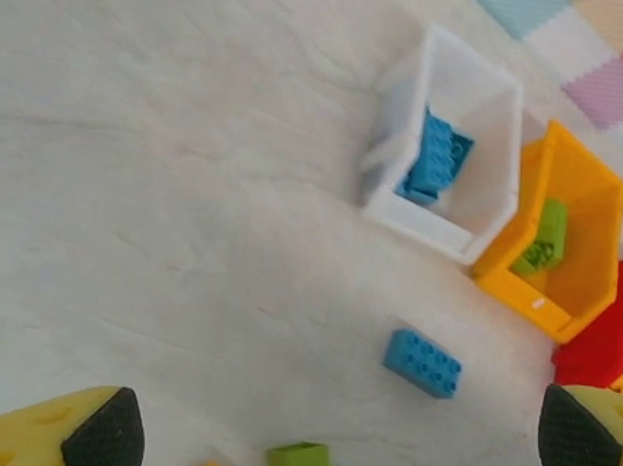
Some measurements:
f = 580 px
In a left-right flipped copy of this image, is the gripper to the right or left of the blue brick located at (x=421, y=363)?

right

If air were blown at the blue brick located at (x=421, y=363) from the photo's middle outward, which way would the blue brick located at (x=421, y=363) be pushed, left or right?

right

